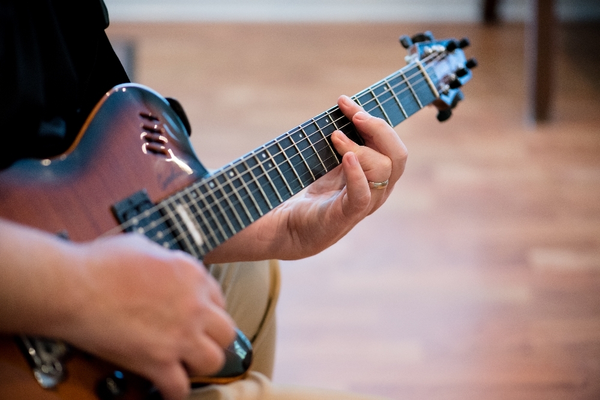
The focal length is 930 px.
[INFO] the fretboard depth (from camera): 1.32 metres.
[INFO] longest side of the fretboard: 0.45 metres.
